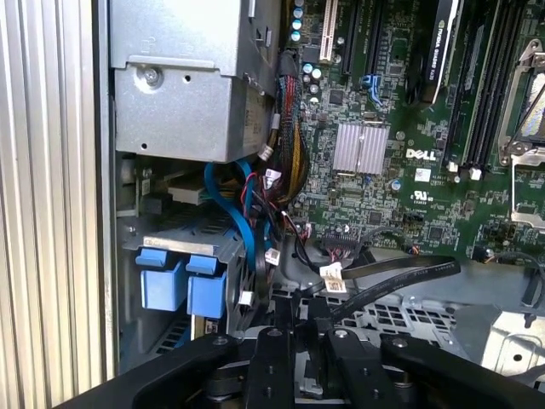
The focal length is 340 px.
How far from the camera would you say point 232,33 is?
0.160m

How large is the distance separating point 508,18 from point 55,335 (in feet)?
1.872

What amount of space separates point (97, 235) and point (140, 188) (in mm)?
38

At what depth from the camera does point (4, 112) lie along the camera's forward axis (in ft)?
1.176

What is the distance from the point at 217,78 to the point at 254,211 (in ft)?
0.359

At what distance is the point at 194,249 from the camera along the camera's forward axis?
0.654 feet

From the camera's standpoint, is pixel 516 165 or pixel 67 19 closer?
pixel 516 165

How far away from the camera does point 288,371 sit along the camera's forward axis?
0.091m

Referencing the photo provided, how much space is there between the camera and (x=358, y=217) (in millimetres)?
319

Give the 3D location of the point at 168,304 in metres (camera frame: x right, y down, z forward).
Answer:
(-0.065, 0.060, 0.209)

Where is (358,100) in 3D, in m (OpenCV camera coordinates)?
(0.074, -0.093, 0.293)

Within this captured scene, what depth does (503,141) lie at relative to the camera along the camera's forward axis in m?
0.286

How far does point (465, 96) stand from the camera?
0.885 feet

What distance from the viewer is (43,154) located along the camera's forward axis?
0.364m

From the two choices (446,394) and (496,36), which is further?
(496,36)

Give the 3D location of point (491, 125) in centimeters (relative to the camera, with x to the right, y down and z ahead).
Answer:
(18.4, -6.9, 28.1)

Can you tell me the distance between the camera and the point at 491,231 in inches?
12.08

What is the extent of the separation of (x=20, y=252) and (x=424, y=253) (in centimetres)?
45.1

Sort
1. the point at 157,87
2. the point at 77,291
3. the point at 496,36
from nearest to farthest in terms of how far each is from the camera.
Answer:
the point at 157,87, the point at 496,36, the point at 77,291

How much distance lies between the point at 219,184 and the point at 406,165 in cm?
16.8

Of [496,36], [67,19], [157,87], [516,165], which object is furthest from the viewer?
[67,19]

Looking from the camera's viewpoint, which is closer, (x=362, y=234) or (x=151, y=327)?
(x=151, y=327)

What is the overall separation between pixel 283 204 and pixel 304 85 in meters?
0.109
